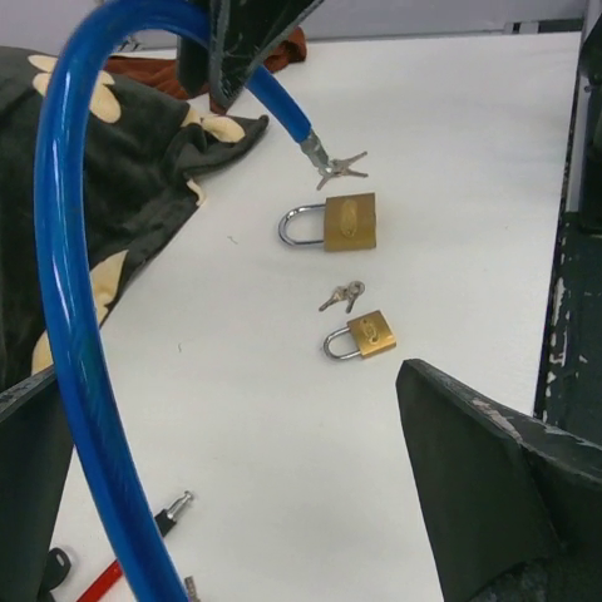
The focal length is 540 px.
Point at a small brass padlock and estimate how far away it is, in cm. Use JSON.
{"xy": [369, 331], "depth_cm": 46.8}
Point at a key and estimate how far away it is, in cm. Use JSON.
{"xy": [354, 289], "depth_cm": 50.5}
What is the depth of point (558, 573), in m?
0.073
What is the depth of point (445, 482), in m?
0.114
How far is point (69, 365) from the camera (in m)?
0.112
